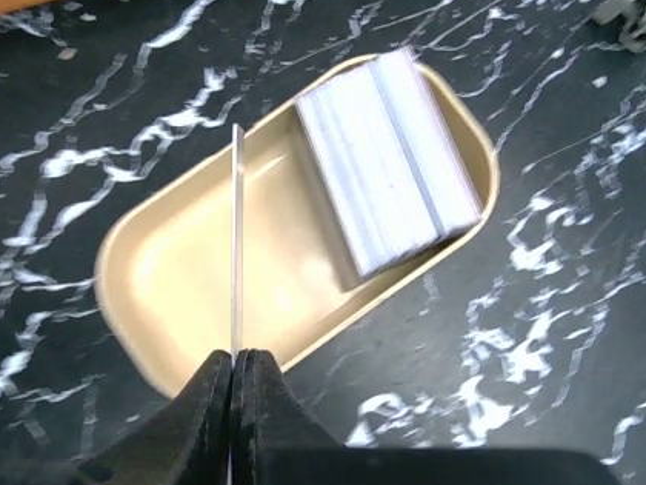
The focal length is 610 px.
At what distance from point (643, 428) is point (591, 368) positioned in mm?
38

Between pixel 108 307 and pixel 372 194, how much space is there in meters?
0.13

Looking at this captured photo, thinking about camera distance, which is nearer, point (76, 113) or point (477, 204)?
point (477, 204)

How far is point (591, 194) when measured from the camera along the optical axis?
1.079 ft

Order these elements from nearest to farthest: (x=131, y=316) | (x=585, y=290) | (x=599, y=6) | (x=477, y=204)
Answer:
(x=477, y=204) < (x=131, y=316) < (x=585, y=290) < (x=599, y=6)

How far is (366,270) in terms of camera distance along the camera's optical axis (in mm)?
260

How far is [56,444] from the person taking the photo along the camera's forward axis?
0.30 metres

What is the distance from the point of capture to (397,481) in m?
0.03

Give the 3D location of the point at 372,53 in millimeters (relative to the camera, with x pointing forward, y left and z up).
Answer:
(340, -26, 102)

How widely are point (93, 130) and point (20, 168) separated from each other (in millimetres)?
45

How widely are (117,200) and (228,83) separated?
0.09m

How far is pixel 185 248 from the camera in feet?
1.02

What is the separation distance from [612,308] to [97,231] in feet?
0.89

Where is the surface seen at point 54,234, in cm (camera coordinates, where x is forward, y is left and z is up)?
(31.7, 14.5, 0.4)

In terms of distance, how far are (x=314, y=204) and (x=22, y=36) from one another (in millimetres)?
194

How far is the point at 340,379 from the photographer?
1.009 feet

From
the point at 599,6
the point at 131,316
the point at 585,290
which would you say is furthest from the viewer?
the point at 599,6

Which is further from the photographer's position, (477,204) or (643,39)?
(643,39)

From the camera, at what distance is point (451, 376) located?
0.31m

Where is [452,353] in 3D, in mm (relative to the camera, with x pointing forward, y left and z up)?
(312, -66, -57)

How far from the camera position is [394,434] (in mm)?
303

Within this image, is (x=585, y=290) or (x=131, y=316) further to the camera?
(x=585, y=290)

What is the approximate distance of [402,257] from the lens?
26.3cm
